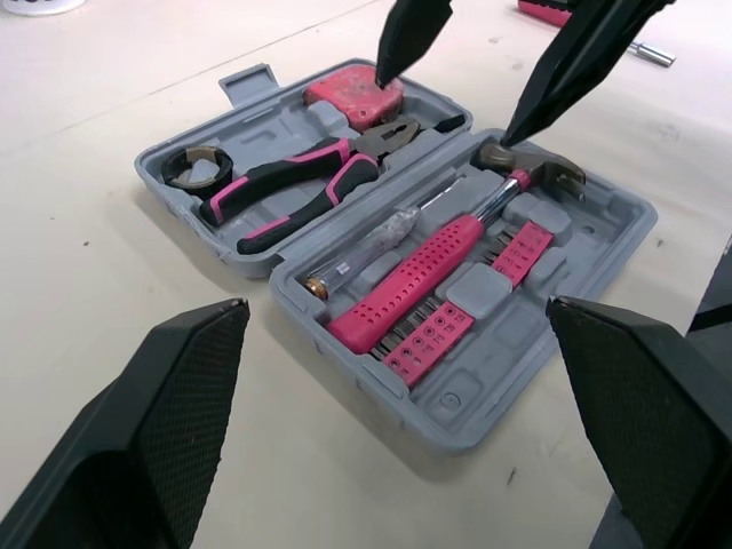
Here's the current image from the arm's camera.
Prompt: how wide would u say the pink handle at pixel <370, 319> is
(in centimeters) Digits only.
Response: 1.9

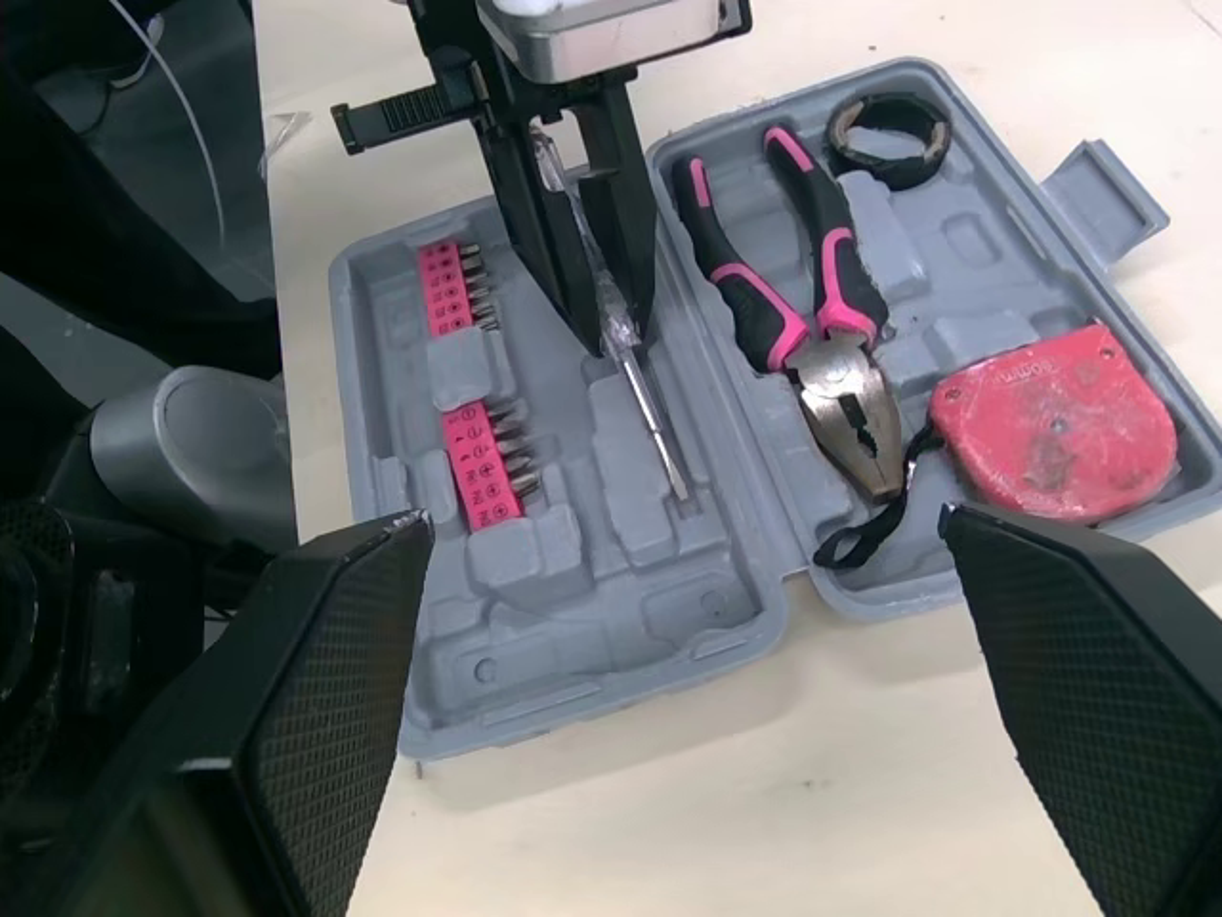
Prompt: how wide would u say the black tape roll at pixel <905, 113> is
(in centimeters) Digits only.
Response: 4.4

